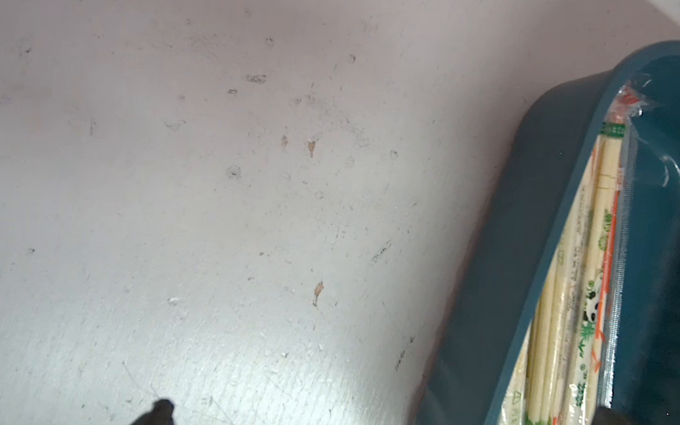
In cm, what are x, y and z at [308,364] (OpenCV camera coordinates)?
(-1.3, 6.6, 20.9)

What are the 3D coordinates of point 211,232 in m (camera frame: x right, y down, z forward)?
(-0.052, 0.007, 0.190)

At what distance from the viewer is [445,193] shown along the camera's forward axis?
0.21 meters

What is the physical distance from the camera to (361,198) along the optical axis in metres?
0.20

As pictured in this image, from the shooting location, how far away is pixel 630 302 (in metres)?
0.26

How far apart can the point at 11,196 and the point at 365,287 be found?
142 mm

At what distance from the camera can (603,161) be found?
208 millimetres

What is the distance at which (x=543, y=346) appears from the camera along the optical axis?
0.714 ft

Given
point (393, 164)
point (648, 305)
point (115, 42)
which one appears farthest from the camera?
point (648, 305)

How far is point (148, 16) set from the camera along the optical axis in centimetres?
17.2

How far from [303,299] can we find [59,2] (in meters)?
0.14

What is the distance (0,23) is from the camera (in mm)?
161

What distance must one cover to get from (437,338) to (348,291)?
55 millimetres

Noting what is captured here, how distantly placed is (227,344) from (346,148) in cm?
9.6

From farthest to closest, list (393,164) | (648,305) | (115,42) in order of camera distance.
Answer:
(648,305) > (393,164) > (115,42)

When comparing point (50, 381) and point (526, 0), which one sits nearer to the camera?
point (50, 381)

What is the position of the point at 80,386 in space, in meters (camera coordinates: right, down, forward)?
(-0.101, 0.064, 0.186)

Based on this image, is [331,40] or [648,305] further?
[648,305]

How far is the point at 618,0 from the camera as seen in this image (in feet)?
0.74

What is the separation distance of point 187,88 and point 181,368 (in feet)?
0.36

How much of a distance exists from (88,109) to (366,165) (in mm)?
112

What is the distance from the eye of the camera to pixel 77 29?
0.547 ft
